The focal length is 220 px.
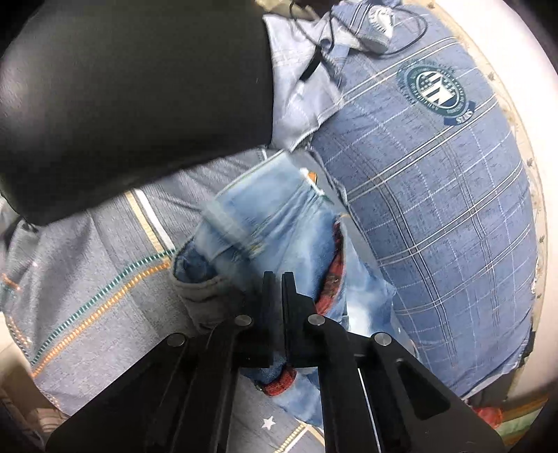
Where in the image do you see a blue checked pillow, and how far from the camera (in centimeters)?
(435, 191), 31.6 centimeters

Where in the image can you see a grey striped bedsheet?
(87, 271)

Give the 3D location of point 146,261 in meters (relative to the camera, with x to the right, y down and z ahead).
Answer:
(-0.106, 0.027, 0.152)

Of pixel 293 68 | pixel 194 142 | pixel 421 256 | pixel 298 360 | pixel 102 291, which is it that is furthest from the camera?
pixel 421 256

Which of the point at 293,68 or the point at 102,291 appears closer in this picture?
the point at 102,291

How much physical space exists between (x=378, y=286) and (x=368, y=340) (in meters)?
0.236

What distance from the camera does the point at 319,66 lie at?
0.825ft

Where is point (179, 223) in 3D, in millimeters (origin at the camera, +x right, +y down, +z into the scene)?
(-87, -4, 182)

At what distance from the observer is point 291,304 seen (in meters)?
0.094

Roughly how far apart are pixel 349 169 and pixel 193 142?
0.282 meters

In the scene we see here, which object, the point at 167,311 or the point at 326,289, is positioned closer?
the point at 167,311

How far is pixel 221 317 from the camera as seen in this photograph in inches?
5.89

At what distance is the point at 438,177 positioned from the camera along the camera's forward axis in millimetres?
306

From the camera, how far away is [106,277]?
0.125 metres

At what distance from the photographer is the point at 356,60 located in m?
0.283

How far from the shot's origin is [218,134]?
0.687 feet

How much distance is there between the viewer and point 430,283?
369mm

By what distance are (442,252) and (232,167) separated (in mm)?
421

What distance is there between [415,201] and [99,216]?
17.85 inches
